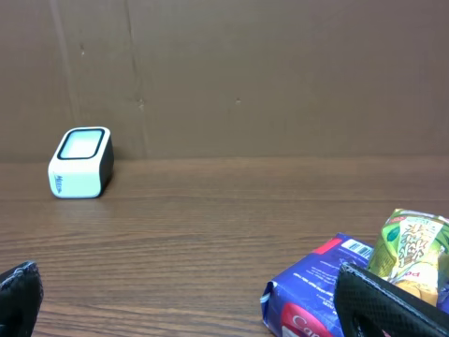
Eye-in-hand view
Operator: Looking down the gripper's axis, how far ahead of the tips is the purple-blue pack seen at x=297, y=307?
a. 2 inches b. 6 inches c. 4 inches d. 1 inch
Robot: c. 4 inches
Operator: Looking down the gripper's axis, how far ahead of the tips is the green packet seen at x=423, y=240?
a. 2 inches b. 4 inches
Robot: b. 4 inches
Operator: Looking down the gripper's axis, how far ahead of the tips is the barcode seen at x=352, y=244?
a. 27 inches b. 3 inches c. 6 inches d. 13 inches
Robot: c. 6 inches
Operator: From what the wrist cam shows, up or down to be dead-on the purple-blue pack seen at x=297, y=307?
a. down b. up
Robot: a. down
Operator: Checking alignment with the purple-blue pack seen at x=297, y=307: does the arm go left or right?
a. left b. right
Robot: b. right
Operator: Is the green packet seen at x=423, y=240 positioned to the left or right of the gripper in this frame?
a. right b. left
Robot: a. right
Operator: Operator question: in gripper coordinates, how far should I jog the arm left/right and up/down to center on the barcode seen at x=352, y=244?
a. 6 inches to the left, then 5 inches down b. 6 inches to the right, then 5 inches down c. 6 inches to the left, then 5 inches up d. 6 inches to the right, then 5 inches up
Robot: b. 6 inches to the right, then 5 inches down
